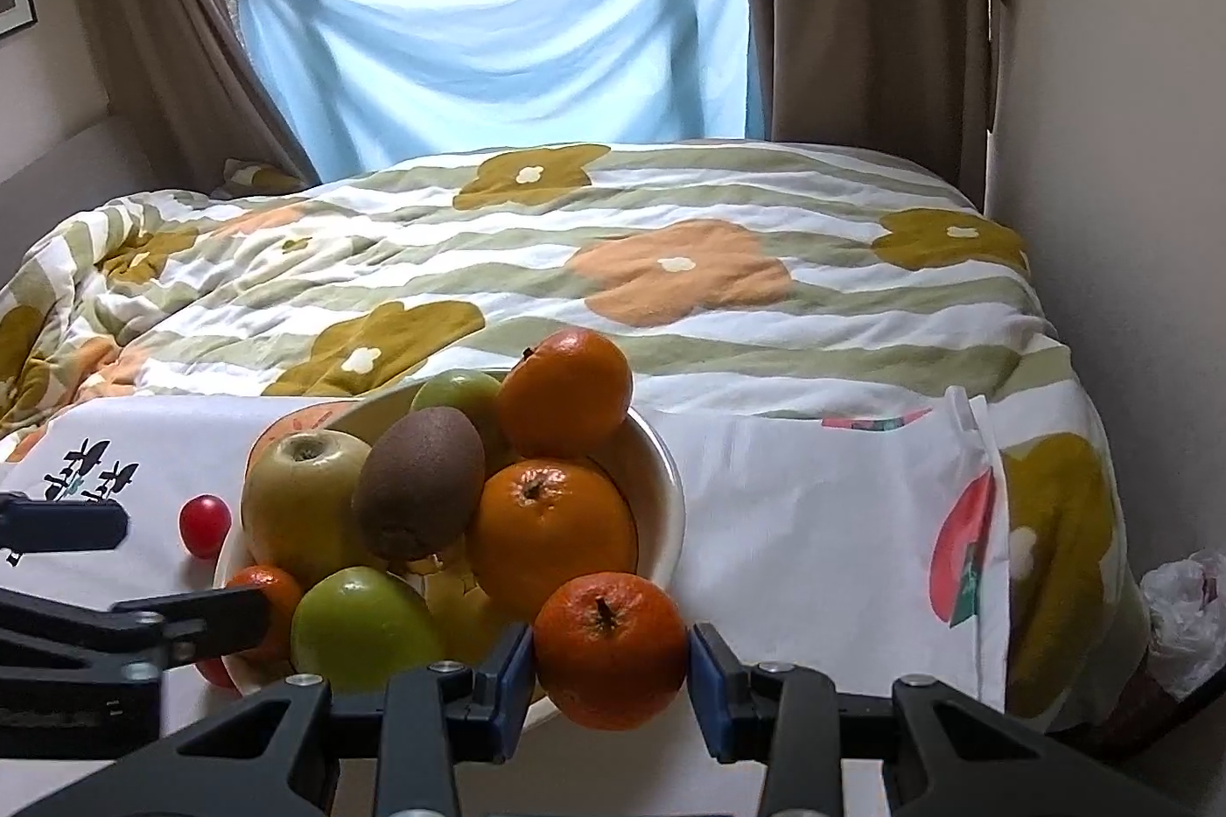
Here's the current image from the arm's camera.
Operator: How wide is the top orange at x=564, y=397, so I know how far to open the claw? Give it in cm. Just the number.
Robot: 5.6
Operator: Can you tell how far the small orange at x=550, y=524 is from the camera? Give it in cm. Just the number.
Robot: 22.1
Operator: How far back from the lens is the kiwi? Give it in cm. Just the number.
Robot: 21.8
